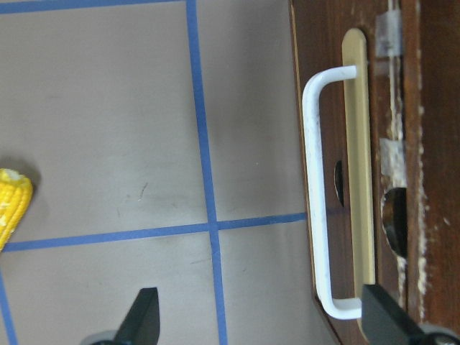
Prompt: In gripper coordinates, how is the corn offset from the fingertips? (Unit: inches) No need to be exact. Don't use digits.
Response: left nine inches, up one inch, forward six inches

